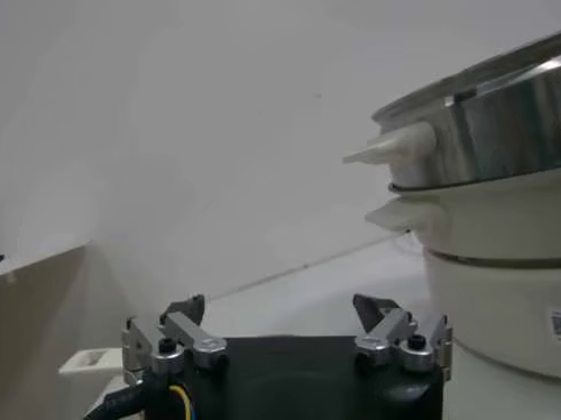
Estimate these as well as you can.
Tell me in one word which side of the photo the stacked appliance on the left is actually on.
Right

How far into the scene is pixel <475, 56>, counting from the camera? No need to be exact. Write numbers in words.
seventy-six centimetres

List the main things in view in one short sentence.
A black gripper with metal jaws, a stacked pot-like appliance with side handles, and a plain wall are in view.

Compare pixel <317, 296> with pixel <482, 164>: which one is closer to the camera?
pixel <482, 164>

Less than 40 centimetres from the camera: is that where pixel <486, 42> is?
no

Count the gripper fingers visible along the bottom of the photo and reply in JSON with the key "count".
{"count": 2}

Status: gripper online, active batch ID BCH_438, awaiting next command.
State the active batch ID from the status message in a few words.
The batch ID is BCH_438.

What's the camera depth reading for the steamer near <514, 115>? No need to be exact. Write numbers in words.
twenty-three centimetres

